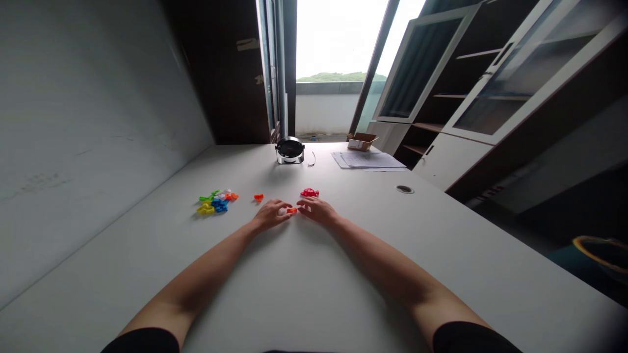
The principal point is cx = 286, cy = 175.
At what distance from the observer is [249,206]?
0.562 metres

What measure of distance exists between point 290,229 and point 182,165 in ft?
2.528

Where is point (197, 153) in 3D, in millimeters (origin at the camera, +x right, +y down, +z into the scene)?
(-567, -184, 976)

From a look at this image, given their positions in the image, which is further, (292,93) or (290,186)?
(292,93)

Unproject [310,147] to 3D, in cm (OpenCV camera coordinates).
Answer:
(16.6, -27.0, 109.2)

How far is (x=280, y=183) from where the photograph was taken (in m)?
0.703

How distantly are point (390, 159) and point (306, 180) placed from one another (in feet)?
1.820

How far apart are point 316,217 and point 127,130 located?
2.629ft

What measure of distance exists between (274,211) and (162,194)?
51.4cm

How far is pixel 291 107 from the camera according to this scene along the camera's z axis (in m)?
1.896

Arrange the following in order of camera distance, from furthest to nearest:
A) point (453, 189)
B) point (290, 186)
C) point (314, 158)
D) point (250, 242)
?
point (453, 189)
point (314, 158)
point (290, 186)
point (250, 242)

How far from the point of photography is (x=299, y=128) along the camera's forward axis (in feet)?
10.221

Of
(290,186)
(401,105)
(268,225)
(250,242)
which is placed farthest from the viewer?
(401,105)

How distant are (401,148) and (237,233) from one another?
7.529 feet

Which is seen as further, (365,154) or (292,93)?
(292,93)

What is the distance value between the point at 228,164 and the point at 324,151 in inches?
23.85

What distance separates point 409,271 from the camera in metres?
0.285

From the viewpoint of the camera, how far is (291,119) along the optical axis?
6.285 feet

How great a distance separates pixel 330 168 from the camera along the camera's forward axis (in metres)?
0.794

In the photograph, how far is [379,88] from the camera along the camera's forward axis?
1.728 metres

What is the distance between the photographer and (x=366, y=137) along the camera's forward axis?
3.280ft

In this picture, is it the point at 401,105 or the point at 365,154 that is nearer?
the point at 365,154

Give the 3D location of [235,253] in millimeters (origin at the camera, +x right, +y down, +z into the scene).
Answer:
(-120, 245, 362)
